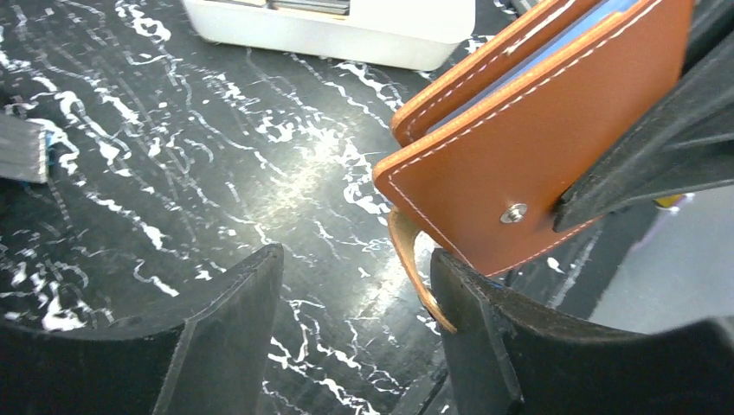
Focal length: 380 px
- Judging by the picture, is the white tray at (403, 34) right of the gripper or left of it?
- Right.
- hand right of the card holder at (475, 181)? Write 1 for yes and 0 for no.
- 0
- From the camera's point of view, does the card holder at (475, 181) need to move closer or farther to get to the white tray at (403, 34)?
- Farther.
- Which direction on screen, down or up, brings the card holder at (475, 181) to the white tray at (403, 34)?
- Up.
